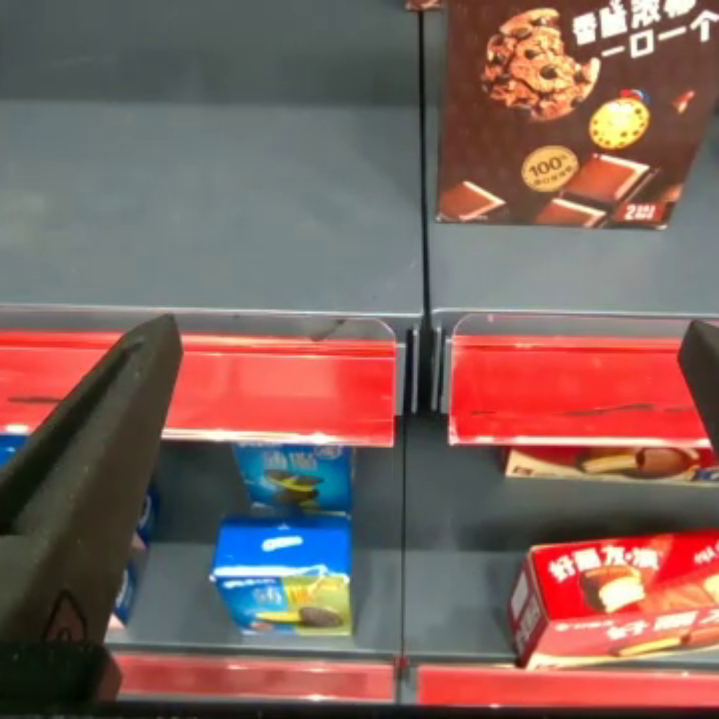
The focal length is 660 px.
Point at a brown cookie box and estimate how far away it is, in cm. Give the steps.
Location: (582, 110)
Opposite edges: (443, 107), (710, 115)
Apparent size = sqrt((710 - 443)^2 + (115 - 107)^2) = 267 px
Physical size: about 8.0 cm
Distance = focal length * physical size / apparent size = 660 * 8.0 / 267 = 19.8 cm
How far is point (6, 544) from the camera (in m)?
0.072
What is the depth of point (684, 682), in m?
0.496
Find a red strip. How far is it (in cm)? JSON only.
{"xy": [630, 390], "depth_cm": 20.5}
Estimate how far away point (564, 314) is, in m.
0.204
